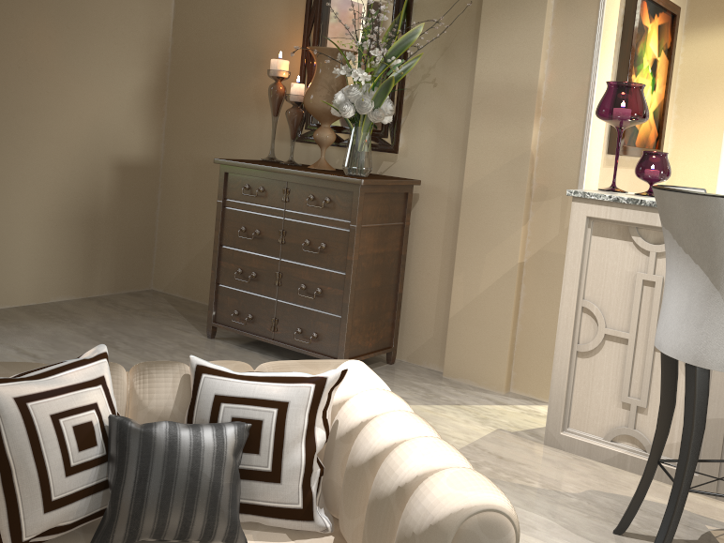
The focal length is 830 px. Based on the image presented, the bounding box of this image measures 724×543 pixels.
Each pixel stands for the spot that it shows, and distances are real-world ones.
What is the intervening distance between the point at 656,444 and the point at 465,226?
1.42 meters

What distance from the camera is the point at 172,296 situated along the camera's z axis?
179 inches

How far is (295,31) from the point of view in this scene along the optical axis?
3934mm

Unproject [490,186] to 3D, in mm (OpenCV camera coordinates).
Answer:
(517, -344, 3327)

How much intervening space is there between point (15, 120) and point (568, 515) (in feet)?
9.73

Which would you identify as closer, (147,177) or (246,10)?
(246,10)

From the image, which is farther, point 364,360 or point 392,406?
point 364,360

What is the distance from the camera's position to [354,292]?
10.9 ft

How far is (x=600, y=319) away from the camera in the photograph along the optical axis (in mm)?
2731

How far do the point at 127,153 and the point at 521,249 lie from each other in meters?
2.22

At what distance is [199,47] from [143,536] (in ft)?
11.4

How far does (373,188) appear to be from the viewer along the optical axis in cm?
330

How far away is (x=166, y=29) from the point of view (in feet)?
14.5

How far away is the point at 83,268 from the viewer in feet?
14.1

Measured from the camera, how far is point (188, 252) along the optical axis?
450 centimetres

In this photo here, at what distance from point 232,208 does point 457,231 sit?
0.99m

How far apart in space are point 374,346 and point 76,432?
2312 mm

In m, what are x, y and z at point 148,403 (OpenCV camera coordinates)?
(-0.37, 0.22, 1.46)

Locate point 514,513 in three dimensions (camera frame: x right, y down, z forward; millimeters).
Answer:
(203, 320, 1130)

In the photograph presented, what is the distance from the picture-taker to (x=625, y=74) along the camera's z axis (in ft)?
10.6

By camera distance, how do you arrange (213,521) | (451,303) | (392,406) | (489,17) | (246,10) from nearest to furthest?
(213,521)
(392,406)
(489,17)
(451,303)
(246,10)

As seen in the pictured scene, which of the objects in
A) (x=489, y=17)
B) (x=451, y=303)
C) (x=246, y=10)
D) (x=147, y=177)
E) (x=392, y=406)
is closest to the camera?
(x=392, y=406)
